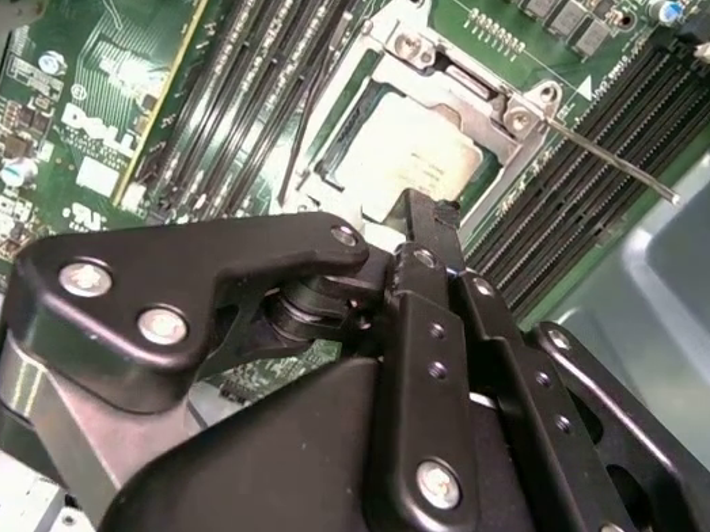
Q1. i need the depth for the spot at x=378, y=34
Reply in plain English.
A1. In camera coordinates, the spot at x=378, y=34 has a depth of 173 millimetres.

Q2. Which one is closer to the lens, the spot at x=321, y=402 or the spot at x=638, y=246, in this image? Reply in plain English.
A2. Comparing the spot at x=321, y=402 and the spot at x=638, y=246, the smaller distance from the camera belongs to the spot at x=321, y=402.

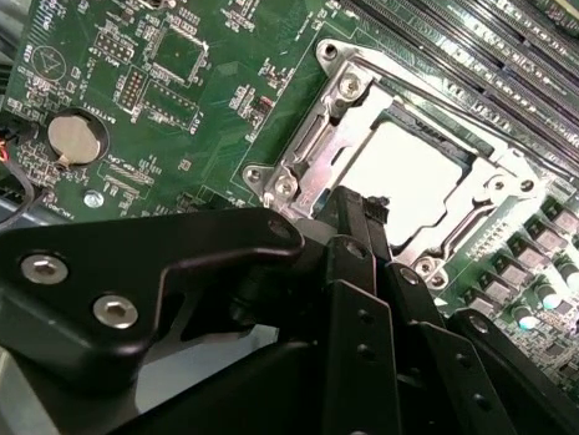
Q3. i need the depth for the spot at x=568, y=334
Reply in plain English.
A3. In camera coordinates, the spot at x=568, y=334 has a depth of 227 millimetres.

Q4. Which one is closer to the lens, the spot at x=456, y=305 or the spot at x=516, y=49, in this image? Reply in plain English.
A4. Comparing the spot at x=456, y=305 and the spot at x=516, y=49, the smaller distance from the camera belongs to the spot at x=516, y=49.

